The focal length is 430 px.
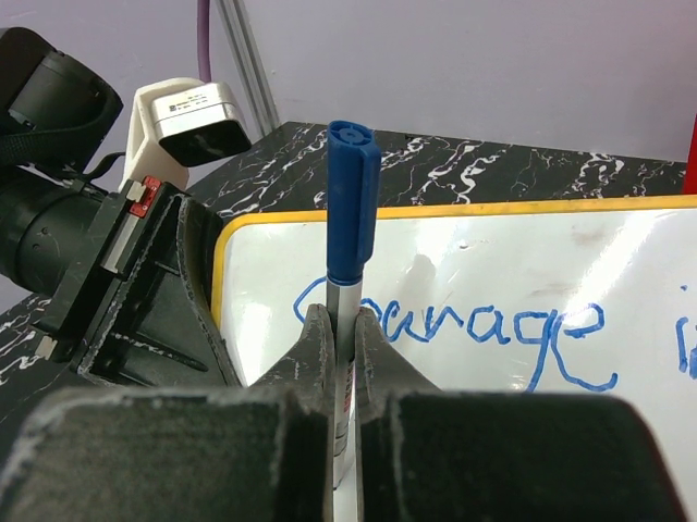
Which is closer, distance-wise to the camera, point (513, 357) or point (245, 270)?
point (513, 357)

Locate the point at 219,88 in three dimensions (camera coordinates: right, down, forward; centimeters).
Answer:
(-6.7, -8.9, 21.4)

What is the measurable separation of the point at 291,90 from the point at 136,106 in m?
0.557

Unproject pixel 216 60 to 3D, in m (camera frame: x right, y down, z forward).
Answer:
(-0.213, -0.321, 0.661)

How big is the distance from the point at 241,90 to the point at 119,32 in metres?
0.206

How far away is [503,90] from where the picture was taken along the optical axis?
1.735ft

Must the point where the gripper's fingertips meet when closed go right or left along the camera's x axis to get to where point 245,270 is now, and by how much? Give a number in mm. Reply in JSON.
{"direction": "left", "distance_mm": 54}

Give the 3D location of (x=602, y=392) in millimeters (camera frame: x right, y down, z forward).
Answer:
(101, 51, 171)

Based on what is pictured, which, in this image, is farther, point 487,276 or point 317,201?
point 317,201

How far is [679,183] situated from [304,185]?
42.8cm

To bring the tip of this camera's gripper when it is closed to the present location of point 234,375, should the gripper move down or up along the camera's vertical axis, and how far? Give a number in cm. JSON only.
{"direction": "down", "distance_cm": 3.6}

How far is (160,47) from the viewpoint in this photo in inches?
23.06

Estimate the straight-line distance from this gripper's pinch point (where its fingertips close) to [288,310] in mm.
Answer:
71

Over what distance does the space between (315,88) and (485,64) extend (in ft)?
0.921

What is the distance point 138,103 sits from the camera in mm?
204

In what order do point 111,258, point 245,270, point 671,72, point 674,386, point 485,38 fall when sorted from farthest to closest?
point 485,38
point 671,72
point 245,270
point 111,258
point 674,386

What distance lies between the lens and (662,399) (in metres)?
0.167

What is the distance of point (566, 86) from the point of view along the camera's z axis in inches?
19.19

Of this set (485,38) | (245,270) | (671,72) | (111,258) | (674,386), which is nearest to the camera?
(674,386)

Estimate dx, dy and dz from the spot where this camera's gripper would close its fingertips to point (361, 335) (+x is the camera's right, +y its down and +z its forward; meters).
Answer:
(0.004, 0.000, -0.034)

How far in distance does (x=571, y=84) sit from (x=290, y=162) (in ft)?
1.247

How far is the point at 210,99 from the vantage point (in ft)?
0.694

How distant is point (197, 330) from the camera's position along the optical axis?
0.209 metres

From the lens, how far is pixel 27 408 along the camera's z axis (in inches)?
14.32

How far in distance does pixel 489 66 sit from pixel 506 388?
463mm

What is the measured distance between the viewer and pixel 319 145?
66.2cm

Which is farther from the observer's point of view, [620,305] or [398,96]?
[398,96]
